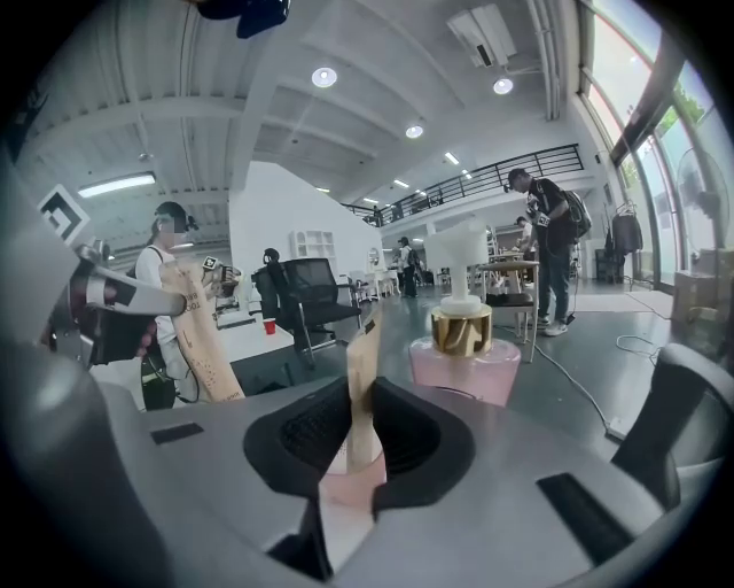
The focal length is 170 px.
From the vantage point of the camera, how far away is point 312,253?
3.736 meters

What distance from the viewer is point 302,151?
16.885ft

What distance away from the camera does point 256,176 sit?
2.891m

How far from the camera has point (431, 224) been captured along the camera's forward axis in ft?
18.038

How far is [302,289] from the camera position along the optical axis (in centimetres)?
167.1

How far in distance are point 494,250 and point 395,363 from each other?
5.162 metres

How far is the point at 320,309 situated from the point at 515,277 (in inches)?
73.28

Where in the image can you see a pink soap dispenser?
(465, 339)

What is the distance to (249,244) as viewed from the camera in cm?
273.5

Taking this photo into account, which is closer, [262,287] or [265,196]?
[262,287]

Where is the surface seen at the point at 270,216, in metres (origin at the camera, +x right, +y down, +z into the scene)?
(-1.936, -1.545, 3.102)

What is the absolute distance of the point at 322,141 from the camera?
4941mm

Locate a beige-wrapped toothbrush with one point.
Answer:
[362, 373]

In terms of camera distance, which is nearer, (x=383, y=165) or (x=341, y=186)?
(x=383, y=165)

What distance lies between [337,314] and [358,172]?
7.905 metres

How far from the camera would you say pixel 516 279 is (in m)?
1.323

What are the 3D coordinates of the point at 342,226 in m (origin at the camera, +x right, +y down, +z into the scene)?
(-0.607, -1.714, 4.337)

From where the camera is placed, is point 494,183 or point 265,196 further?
point 494,183

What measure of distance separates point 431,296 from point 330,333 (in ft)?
9.238
